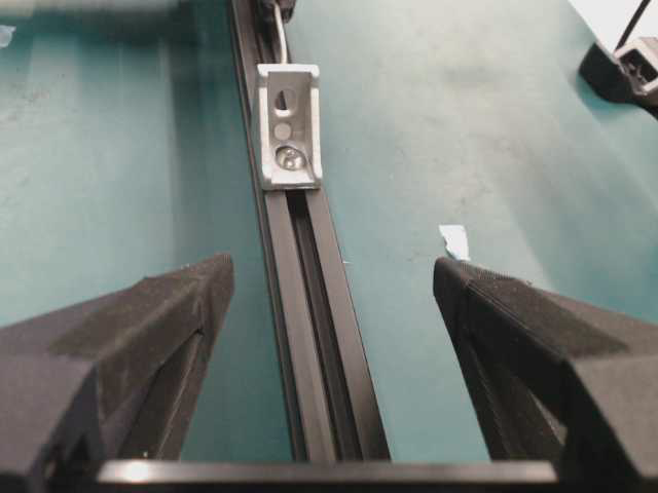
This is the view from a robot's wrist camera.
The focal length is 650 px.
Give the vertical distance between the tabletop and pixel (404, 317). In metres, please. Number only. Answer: 0.000
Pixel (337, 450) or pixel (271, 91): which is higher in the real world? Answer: pixel (271, 91)
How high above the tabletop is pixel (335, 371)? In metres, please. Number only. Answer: 0.034
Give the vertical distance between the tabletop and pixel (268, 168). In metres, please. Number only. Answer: 0.042
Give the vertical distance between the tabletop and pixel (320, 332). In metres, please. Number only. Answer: 0.034
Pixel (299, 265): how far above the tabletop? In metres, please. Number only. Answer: 0.036
